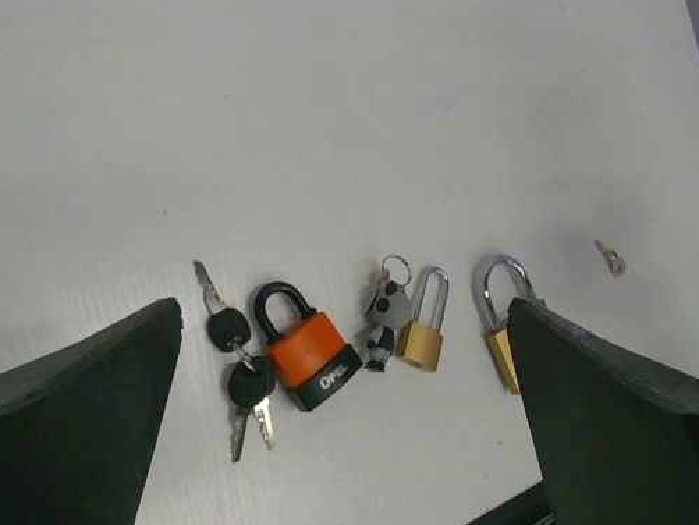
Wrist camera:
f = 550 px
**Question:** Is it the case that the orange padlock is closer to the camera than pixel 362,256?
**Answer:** yes

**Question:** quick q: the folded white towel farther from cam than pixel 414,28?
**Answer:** not found

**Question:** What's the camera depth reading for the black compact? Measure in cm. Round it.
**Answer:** not in frame

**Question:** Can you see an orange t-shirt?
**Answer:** no

